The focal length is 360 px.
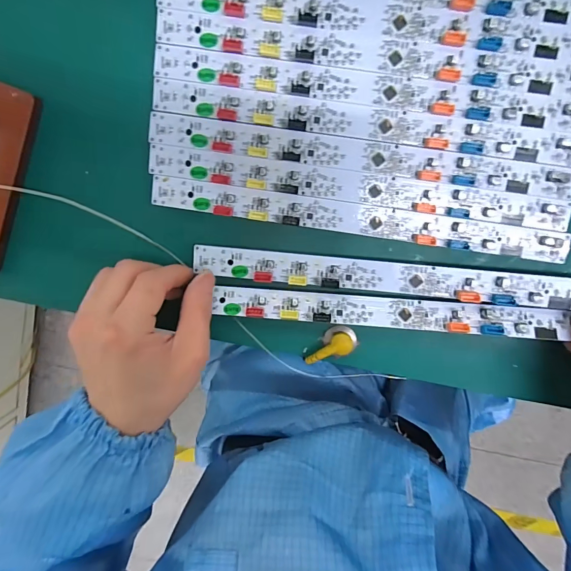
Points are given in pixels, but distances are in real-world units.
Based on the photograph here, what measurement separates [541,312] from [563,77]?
0.510ft

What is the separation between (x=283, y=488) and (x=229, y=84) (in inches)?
11.08

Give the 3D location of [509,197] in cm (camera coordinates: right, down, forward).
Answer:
(15.2, -6.1, 24.1)

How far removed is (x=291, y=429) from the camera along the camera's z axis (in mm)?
372

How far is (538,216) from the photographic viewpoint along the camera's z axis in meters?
0.244

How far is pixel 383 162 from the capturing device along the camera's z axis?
0.240m

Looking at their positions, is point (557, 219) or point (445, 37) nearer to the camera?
point (445, 37)

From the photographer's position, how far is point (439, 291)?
0.828 ft

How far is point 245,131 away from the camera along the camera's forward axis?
0.240 meters

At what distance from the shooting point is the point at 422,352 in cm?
32.6

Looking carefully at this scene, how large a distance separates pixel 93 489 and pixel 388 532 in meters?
0.185

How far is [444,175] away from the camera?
24.2cm

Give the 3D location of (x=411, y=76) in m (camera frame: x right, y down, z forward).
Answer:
(0.083, -0.138, 0.228)

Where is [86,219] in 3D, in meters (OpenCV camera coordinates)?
(-0.161, -0.054, 0.284)

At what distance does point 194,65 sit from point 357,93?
0.366 ft

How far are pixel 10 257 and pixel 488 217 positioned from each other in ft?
1.178

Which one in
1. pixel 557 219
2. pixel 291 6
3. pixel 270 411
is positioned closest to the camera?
pixel 291 6

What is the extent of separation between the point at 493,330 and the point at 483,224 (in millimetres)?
74

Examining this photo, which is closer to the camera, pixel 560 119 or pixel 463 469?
pixel 560 119

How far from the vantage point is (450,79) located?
22.5 cm

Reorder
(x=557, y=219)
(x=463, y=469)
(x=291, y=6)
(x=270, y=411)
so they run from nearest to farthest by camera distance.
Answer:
(x=291, y=6), (x=557, y=219), (x=270, y=411), (x=463, y=469)

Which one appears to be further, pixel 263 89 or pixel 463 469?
pixel 463 469

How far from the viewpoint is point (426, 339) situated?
1.069 ft
